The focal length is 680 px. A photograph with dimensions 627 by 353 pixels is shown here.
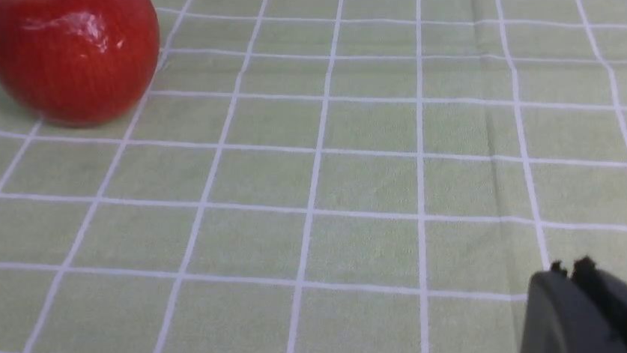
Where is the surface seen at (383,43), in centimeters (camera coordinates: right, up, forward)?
(4.0, 7.6, 38.5)

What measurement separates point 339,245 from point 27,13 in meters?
0.17

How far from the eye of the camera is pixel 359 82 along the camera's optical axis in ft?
1.18

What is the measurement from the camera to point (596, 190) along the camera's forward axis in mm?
295

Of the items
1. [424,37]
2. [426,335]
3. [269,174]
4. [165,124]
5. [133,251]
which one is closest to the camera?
[426,335]

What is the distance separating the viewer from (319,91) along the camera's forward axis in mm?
355

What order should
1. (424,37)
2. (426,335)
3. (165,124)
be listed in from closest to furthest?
1. (426,335)
2. (165,124)
3. (424,37)

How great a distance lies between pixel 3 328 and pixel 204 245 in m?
0.08

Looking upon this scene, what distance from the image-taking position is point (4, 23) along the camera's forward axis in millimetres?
299

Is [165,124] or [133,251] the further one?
[165,124]

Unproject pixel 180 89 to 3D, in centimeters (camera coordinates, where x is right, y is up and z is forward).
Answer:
(-7.1, 4.7, 36.1)

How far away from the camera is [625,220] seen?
283 mm

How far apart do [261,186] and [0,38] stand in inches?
5.25

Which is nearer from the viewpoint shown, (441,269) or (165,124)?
(441,269)

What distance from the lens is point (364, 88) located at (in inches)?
13.96

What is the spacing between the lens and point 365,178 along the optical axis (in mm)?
306

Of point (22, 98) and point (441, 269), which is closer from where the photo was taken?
point (441, 269)

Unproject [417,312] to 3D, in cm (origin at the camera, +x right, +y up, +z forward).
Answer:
(3.9, -5.1, 25.5)

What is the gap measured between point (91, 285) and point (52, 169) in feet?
0.25

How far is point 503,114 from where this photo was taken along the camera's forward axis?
0.33m

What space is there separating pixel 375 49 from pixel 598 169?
0.451 feet

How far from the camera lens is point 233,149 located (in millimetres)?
325

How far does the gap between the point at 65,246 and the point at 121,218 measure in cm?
2.6
